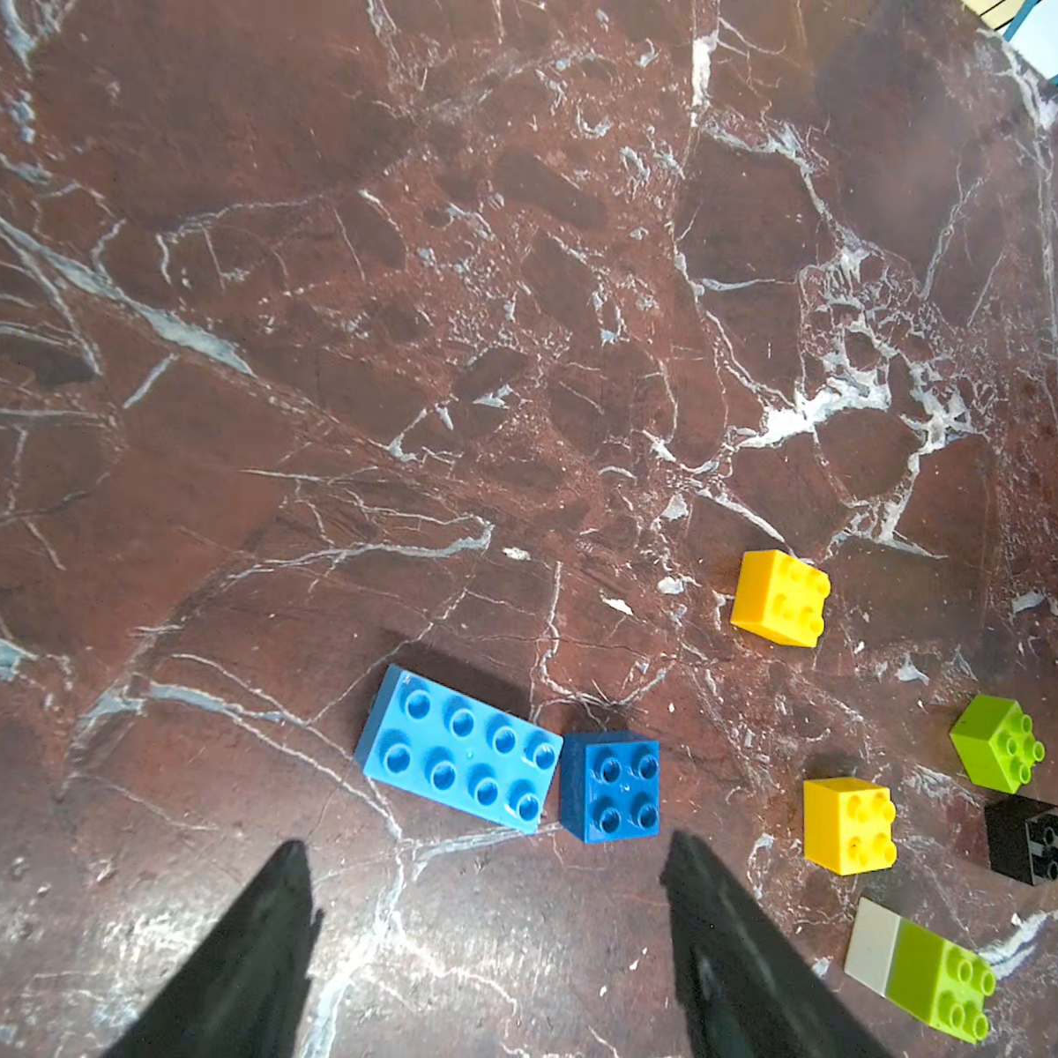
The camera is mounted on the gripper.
Of right or left, which half of the picture contains the yellow brick located at (846,806)? right
Suppose the left side of the image were blacked out. Would the yellow brick located at (846,806) be hidden? no
Does the left half of the photo contain more or less of the lime-green brick located at (994,740) than the right half? less
Pushing the lime-green brick located at (994,740) from its right side in the image, would it travel toward the edge or the middle of the photo? the middle
